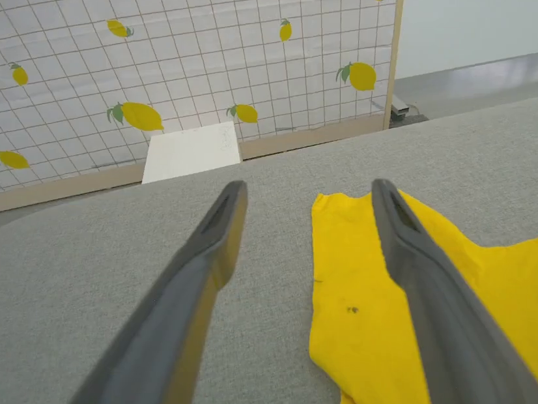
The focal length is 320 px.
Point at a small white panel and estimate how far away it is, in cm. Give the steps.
Position in the image: (191, 152)
Edges: (146, 160), (236, 141)
Size in the image = √((236 - 146)² + (160 - 141)²) = 92 px
True size ≈ 22.2 cm
Depth = focal length · true size / size in the image = 320 · 22.2 / 92 = 77.2 cm
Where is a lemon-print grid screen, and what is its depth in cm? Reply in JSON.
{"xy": [141, 42], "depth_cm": 68.2}
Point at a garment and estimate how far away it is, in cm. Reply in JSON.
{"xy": [533, 309], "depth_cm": 20.5}
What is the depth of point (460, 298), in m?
0.063
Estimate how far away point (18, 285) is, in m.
0.267
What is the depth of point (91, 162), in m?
0.831
